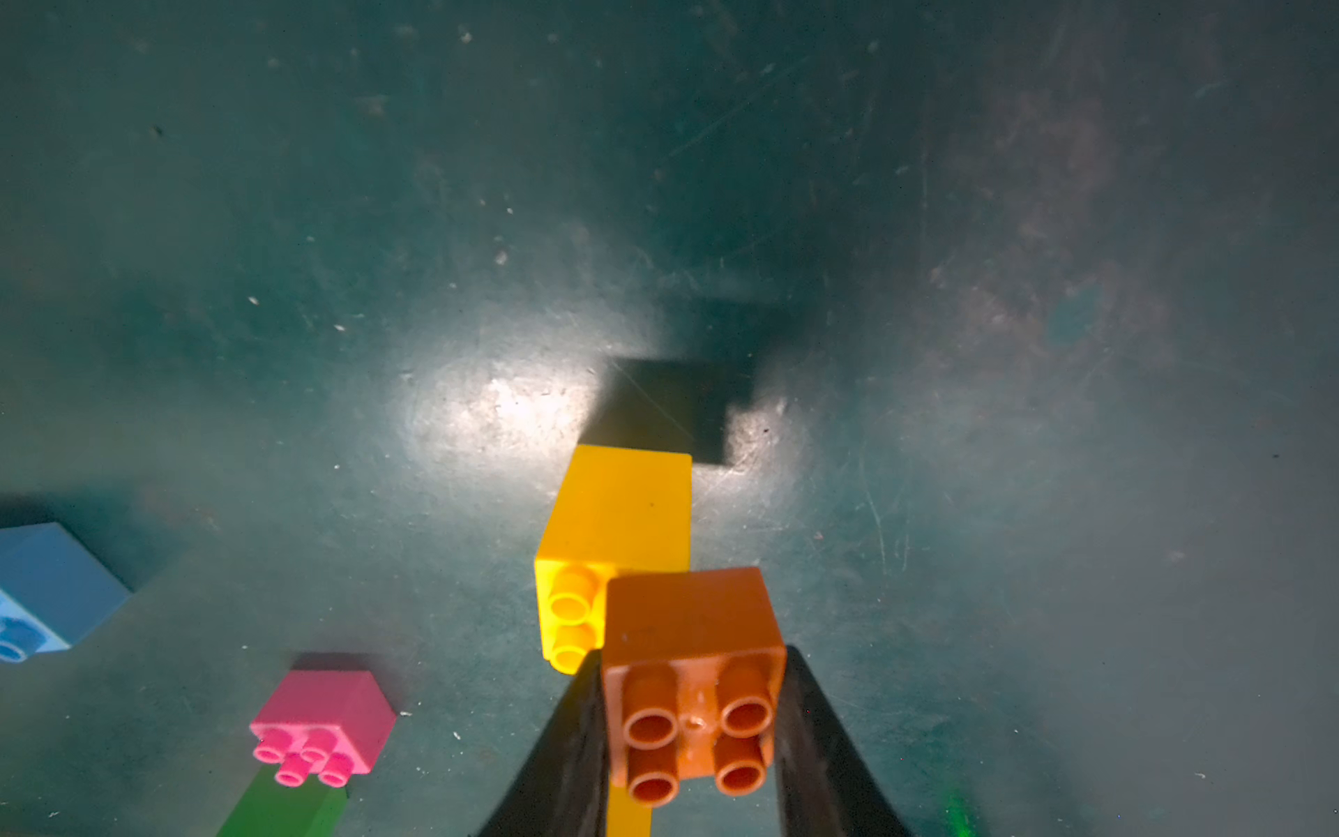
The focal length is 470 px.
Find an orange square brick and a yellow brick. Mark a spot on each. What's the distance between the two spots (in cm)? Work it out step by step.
Orange square brick: pixel (694, 649), depth ≈ 7.4 cm
Yellow brick: pixel (616, 530), depth ≈ 10.4 cm
Gap across the image ≈ 1.9 cm
Depth gap = 10.4 − 7.4 = 3.0 cm
Distance = √(gap across the image² + depth gap²) = √(1.9² + 3.0²) = 3.6 cm
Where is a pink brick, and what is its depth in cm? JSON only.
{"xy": [323, 725], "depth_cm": 16.5}
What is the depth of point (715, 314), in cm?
11.2
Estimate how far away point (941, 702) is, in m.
0.184
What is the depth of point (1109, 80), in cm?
8.9
